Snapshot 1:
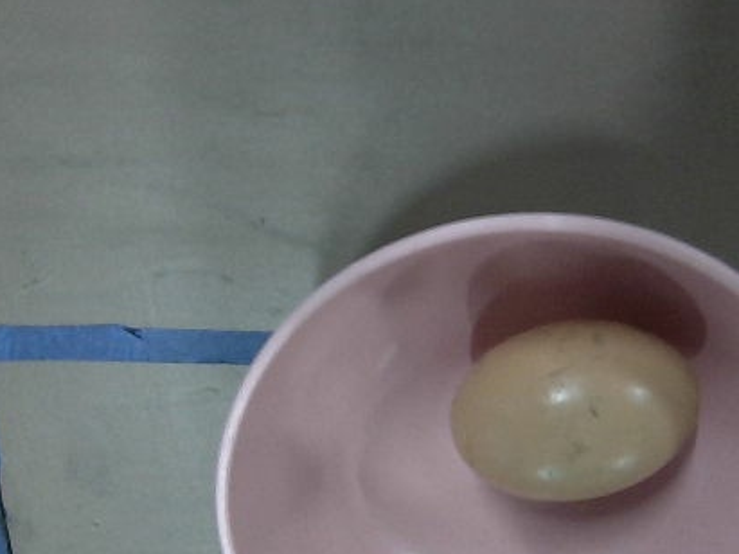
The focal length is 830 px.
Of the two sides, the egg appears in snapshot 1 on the right.
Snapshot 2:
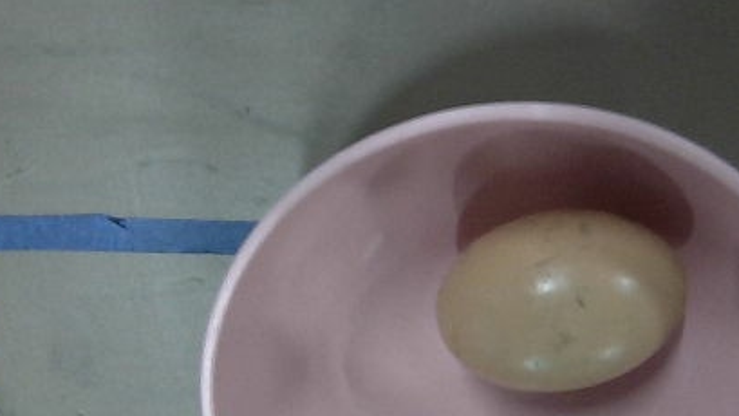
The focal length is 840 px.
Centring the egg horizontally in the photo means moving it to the left.
